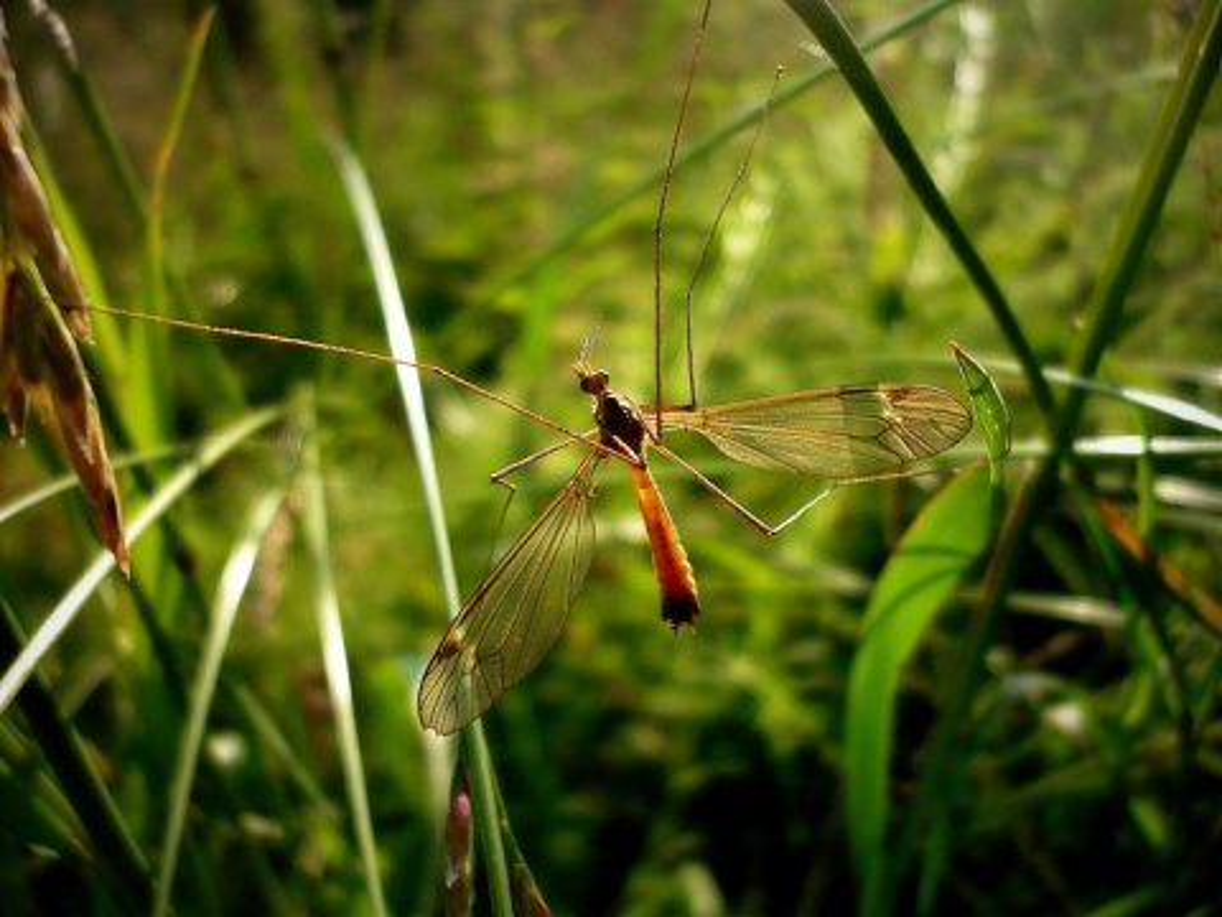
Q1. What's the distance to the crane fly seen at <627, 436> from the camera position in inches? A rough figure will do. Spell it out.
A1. four inches

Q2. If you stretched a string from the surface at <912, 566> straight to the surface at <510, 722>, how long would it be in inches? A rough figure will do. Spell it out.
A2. two inches

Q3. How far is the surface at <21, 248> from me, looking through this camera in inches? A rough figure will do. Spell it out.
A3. three inches

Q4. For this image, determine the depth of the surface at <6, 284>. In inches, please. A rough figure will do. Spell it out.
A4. three inches

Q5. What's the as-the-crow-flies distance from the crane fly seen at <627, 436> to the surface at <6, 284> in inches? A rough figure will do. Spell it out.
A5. two inches

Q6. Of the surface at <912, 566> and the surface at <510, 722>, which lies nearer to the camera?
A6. the surface at <912, 566>

